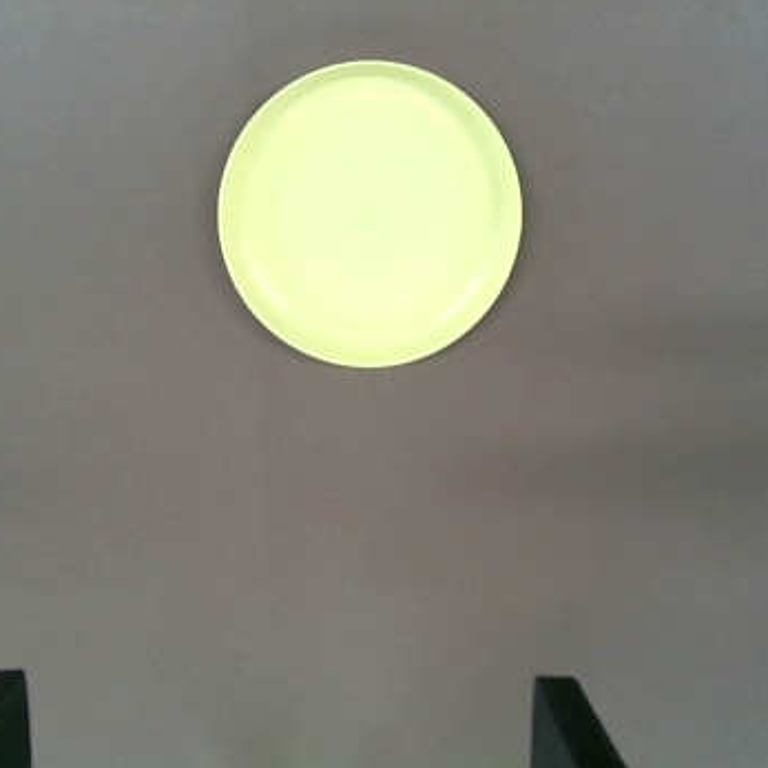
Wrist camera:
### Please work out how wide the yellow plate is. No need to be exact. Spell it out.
one hundred eighty-three millimetres

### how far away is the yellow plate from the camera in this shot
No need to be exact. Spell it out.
five hundred twenty-six millimetres

